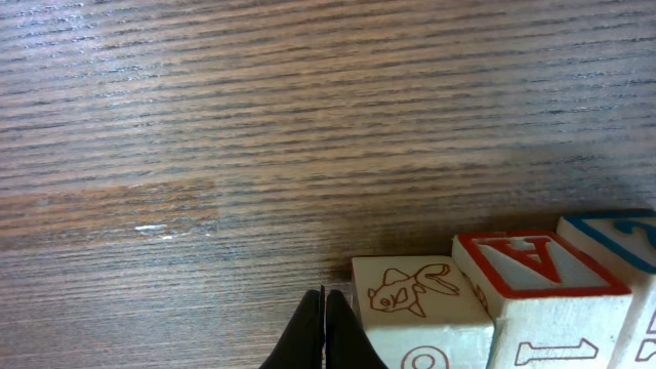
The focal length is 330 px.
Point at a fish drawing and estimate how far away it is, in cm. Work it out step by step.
Position in the image: (395, 297)
Endpoints: (368, 297), (457, 287)
Size in the image = sqrt((457 - 368)^2 + (297 - 287)^2) = 90 px
Physical size: about 2.4 cm
Depth = focal length * physical size / size in the image = 330 * 2.4 / 90 = 8.8 cm
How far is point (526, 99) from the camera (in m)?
0.086
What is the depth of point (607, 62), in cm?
8.2
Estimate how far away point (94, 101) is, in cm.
8.6
